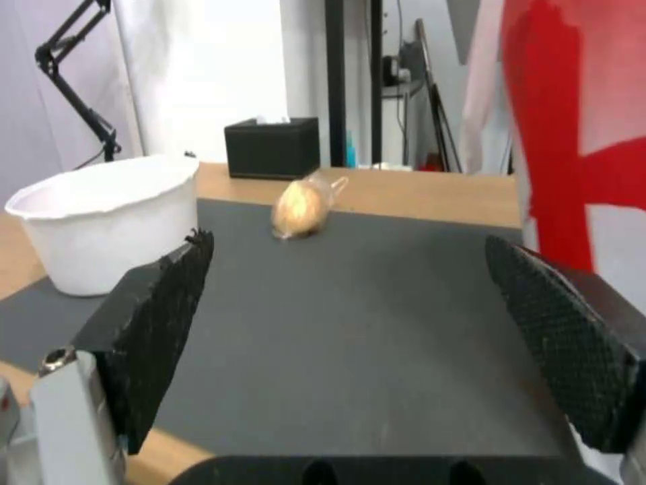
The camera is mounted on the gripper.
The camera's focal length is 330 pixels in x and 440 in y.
**Question:** Compute the depth of the surface at (118, 73) in camera coordinates.
**Answer:** It's roughly 96.0 centimetres from the lens.

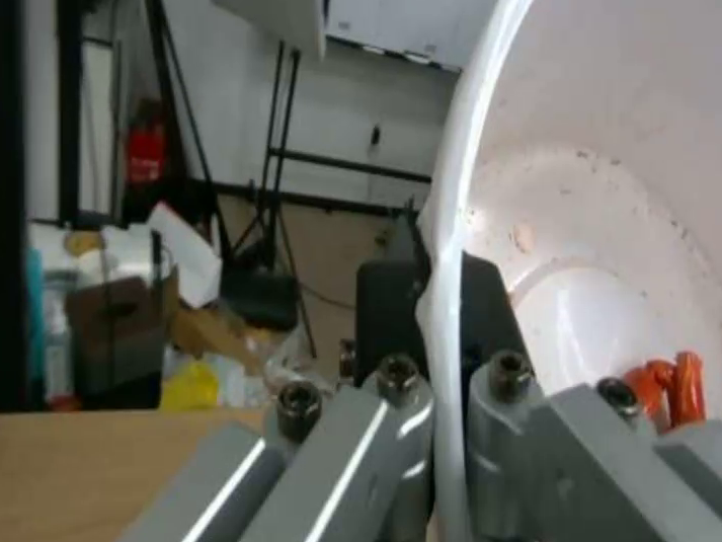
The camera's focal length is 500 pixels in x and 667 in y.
**Question:** Compute the depth of the surface at (712, 277) in camera coordinates.
**Answer:** It's roughly 22.6 centimetres from the lens.

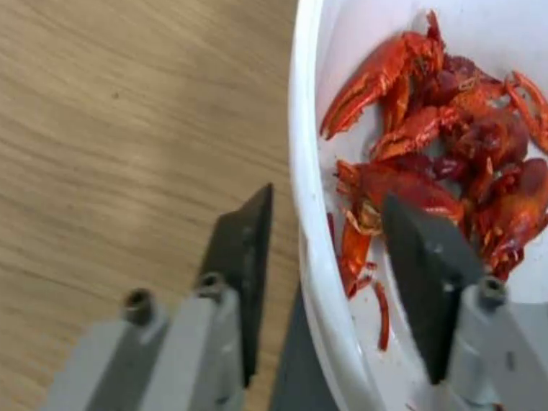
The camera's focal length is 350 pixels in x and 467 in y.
**Question:** Compute the depth of the surface at (477, 73) in camera coordinates.
**Answer:** It's roughly 19.8 centimetres from the lens.

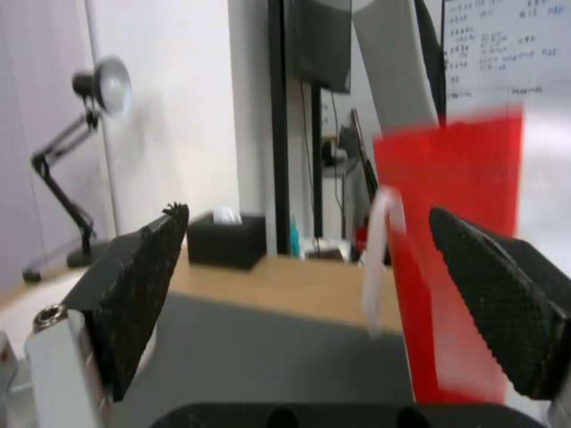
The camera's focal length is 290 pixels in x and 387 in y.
**Question:** Compute the depth of the surface at (151, 178) in camera coordinates.
**Answer:** It's roughly 100.9 centimetres from the lens.

